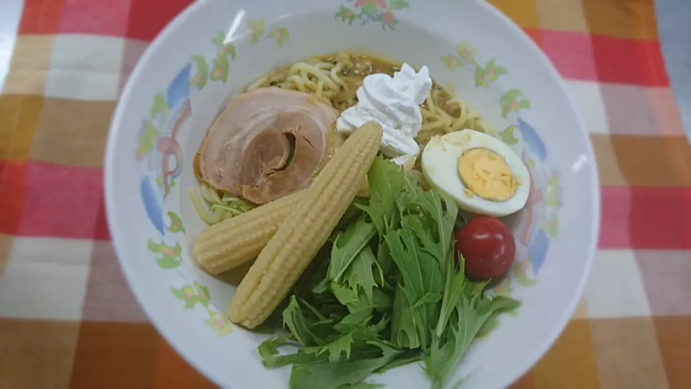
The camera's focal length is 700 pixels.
What's the actual width across the halved boiled egg near (477, 173) (cm)?
Answer: 3.8
The egg yolk near (486, 174): how wide (cm)?
Answer: 2.2
Before I do anything, I need to know how wide the whipped cream dollop near (391, 110) is. Use cm.
Answer: 4.5
How long is the halved boiled egg near (477, 173) physically (cm)?
Answer: 5.4
